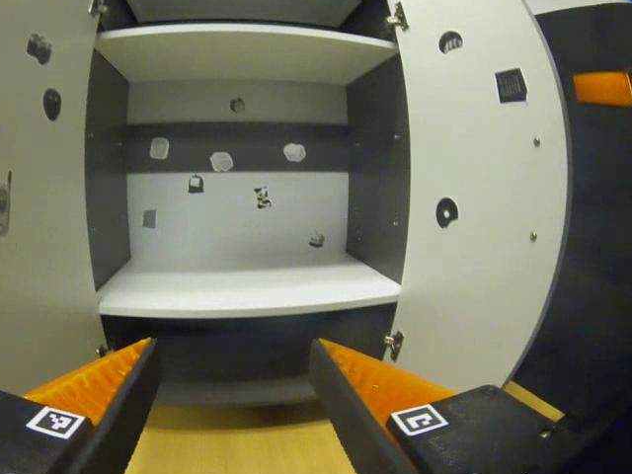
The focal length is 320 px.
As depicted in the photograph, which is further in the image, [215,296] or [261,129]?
[261,129]

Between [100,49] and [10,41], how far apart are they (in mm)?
269

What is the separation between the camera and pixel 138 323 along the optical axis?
57.0 cm

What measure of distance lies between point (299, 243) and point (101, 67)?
0.55m

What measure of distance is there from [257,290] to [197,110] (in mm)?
420

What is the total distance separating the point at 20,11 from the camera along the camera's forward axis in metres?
0.10

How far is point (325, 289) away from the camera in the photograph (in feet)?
1.56

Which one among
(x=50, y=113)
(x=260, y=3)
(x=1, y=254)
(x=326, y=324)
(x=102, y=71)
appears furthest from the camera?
(x=326, y=324)

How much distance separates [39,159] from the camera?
7.56 inches

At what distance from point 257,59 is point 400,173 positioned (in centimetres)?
32.3

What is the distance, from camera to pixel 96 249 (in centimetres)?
38.3

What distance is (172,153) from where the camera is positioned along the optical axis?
56.3 centimetres

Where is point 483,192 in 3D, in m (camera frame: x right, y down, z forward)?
(0.183, -0.048, 0.302)

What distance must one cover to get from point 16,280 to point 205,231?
464mm

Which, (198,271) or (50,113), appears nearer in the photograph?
(50,113)

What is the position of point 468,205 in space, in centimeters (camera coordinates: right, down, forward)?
(17.4, -3.4, 32.5)

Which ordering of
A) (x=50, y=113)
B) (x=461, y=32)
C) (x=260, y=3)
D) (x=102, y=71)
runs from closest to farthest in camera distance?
(x=50, y=113)
(x=461, y=32)
(x=102, y=71)
(x=260, y=3)

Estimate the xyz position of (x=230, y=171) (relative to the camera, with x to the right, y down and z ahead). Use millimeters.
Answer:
(-170, -151, 606)

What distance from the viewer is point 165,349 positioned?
0.52m

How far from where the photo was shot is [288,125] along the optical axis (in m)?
0.61

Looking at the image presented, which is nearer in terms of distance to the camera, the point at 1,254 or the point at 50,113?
the point at 1,254

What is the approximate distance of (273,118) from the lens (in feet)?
1.97

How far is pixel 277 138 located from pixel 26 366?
60.5 cm
